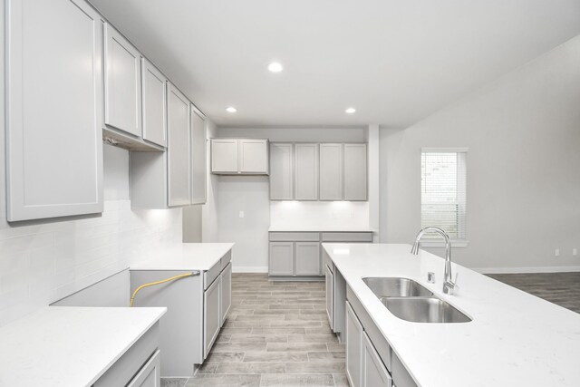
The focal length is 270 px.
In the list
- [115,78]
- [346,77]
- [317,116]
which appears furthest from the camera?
[317,116]

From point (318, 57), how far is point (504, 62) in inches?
67.0

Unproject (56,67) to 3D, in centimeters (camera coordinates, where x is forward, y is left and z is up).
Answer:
(110, 95, 51)

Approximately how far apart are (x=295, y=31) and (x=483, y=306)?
2.06m

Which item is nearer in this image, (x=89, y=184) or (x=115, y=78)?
(x=89, y=184)

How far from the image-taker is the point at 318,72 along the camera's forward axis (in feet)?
8.63

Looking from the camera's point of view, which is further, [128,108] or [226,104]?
[226,104]

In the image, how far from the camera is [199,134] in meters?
3.06

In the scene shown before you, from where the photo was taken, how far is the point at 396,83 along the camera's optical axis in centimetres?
295

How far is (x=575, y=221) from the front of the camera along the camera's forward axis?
5.18 metres

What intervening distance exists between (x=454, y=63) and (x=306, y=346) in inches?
118

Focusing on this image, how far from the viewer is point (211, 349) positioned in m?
2.56

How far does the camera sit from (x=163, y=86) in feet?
7.14

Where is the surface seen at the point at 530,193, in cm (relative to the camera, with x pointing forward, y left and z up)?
(513, -457, 0)

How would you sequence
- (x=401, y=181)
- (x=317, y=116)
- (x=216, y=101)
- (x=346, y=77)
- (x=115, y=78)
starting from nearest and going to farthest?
1. (x=115, y=78)
2. (x=346, y=77)
3. (x=216, y=101)
4. (x=317, y=116)
5. (x=401, y=181)

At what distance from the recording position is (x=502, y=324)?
119 centimetres

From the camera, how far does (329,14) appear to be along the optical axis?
1.75m

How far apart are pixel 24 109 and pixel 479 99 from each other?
6.19 meters

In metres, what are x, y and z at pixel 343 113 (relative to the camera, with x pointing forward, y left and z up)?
(4.07, -0.80, 1.20)

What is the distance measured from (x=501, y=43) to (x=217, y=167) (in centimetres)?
380

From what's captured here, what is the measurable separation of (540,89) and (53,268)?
740cm

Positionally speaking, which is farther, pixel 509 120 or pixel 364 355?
pixel 509 120

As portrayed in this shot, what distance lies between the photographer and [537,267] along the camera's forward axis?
202 inches
